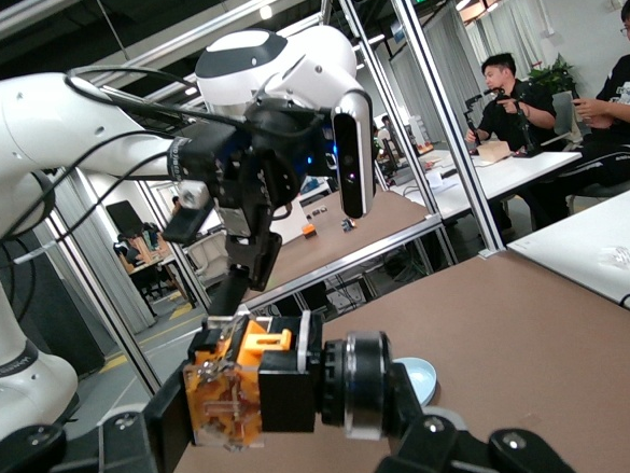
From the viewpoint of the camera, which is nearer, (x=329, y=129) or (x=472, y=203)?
(x=329, y=129)

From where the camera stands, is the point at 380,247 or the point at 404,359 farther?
the point at 380,247

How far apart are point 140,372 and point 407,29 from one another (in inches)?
51.25

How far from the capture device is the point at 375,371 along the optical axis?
131 millimetres

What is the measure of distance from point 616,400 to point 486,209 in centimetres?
72.0

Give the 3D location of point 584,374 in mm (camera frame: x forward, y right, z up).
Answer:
(683, 448, -230)

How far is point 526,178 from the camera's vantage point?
1953mm

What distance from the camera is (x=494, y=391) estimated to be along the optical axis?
738 mm

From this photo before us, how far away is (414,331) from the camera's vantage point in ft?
3.47

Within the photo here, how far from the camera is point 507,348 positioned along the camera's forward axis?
829 millimetres

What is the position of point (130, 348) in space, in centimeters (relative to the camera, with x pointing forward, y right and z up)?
(130.4, -57.1, -34.7)

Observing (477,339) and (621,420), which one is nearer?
(621,420)

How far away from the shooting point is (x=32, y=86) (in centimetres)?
42.5

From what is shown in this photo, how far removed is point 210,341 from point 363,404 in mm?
53

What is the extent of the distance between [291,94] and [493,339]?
2.422 feet

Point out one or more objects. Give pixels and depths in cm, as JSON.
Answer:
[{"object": "orange switch", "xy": [235, 394], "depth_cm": 13.1}]

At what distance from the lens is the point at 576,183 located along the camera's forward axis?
7.135 ft

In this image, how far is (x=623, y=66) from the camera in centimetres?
233.9
